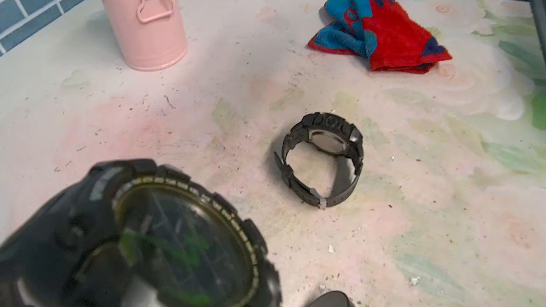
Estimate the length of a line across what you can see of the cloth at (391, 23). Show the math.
Real span ≈ 15.9 cm
Endpoints: (328, 0), (436, 40)
Span in the image = √((436 - 328)² + (40 - 0)²) = 115 px
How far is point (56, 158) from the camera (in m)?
0.318
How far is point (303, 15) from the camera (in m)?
0.469
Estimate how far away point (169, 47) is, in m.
0.393
